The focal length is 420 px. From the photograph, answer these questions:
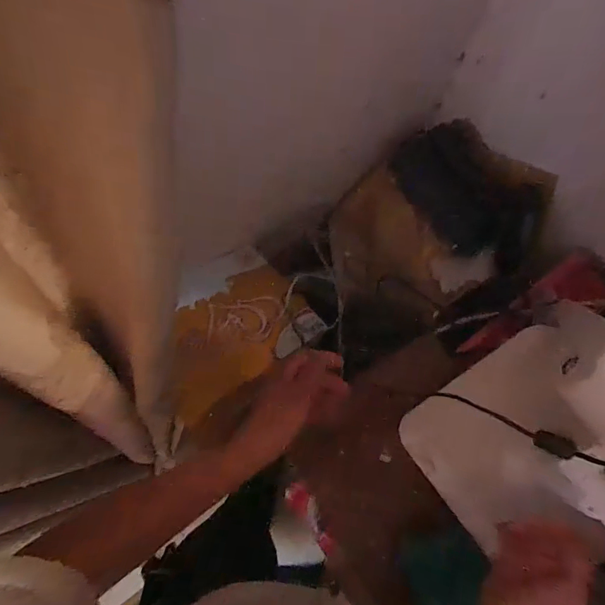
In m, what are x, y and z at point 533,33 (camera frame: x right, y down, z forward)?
(0.306, -0.354, 0.590)

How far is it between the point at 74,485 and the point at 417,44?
0.755 m

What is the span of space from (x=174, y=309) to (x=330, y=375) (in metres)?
0.251

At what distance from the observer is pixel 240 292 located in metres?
0.654

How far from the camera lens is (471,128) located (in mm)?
685

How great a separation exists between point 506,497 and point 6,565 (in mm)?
594

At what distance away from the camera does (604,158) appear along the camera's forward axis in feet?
1.998

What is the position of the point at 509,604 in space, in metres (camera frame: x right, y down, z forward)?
(0.273, 0.400, 0.523)

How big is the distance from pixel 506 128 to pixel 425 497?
568 mm

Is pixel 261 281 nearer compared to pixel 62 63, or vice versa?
pixel 62 63

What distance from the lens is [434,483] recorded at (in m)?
0.579

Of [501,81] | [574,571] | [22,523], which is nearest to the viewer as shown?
[22,523]

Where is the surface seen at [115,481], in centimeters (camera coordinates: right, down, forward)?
(-23.7, 22.8, 50.7)

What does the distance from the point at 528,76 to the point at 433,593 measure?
0.736 m

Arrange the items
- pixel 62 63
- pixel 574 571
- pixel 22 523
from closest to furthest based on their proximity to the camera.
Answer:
1. pixel 62 63
2. pixel 22 523
3. pixel 574 571

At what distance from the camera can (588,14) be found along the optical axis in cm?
55.6

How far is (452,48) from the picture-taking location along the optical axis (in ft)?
2.092

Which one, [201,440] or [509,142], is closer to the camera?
[201,440]

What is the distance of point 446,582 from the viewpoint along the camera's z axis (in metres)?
0.547

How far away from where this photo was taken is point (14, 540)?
410mm

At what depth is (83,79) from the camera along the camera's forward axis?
395 millimetres

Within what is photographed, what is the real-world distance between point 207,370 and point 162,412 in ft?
0.271

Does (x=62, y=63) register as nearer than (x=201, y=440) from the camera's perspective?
Yes
